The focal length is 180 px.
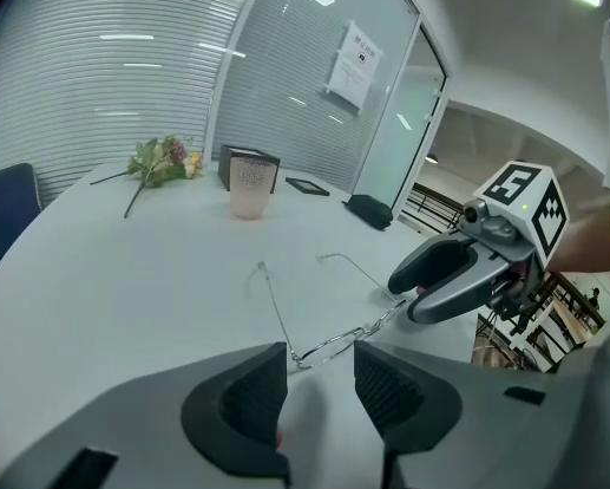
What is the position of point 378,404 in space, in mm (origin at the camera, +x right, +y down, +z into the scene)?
(34, 77, 62)

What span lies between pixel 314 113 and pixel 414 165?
4.909ft

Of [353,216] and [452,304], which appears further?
[353,216]

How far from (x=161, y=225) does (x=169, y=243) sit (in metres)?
0.058

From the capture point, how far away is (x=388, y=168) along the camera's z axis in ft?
5.077

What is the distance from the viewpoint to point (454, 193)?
12.994ft

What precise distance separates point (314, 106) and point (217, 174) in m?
0.679

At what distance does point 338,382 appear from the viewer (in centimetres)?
11.4

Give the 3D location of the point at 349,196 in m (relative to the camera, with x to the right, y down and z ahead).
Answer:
(0.194, -0.213, 0.757)

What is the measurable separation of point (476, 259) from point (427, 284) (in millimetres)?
67

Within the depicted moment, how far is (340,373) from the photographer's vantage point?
0.395ft

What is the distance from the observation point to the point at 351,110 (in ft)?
3.162

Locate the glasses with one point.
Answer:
[330, 343]

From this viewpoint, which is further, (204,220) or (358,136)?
(358,136)

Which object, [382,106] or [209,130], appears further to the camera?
[382,106]

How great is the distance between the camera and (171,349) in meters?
0.105

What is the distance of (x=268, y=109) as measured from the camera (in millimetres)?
744

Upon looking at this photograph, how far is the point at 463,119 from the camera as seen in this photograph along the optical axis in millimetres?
2732
